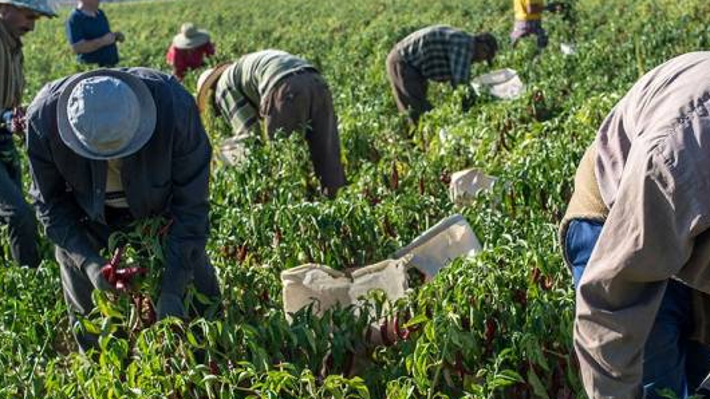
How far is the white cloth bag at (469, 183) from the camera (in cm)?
574.2
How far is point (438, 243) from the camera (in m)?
4.594
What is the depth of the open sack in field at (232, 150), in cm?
684.0
